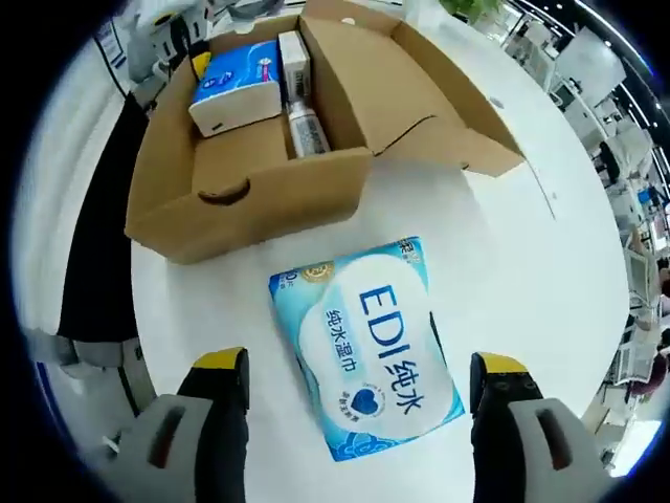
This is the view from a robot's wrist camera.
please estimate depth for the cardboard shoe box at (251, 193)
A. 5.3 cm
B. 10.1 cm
B
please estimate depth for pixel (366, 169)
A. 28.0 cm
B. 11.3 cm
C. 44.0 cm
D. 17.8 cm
B
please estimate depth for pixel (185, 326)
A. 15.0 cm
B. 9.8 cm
A
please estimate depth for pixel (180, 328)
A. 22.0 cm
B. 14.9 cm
B
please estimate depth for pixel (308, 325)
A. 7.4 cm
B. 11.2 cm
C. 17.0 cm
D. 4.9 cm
B
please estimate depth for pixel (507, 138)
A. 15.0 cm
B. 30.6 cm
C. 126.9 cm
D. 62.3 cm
A
